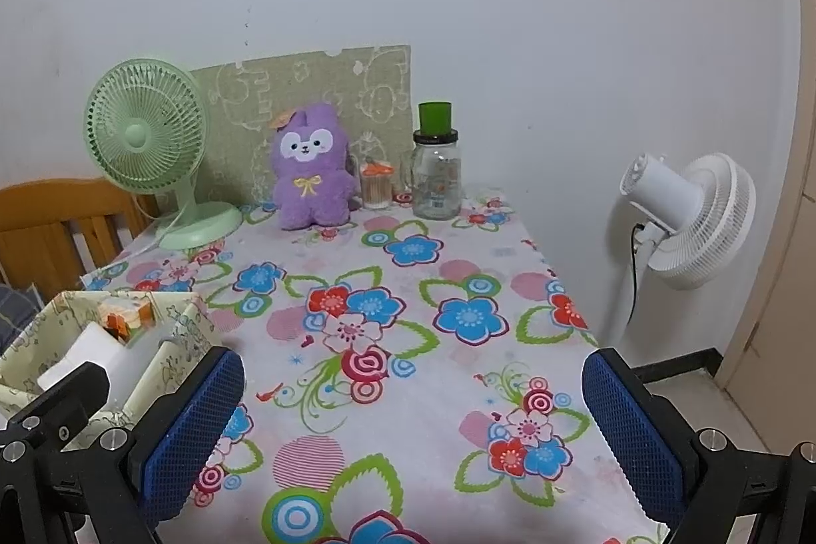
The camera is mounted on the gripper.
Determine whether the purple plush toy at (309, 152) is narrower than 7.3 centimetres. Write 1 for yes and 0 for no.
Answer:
0
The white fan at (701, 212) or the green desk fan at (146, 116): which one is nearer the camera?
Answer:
The green desk fan.
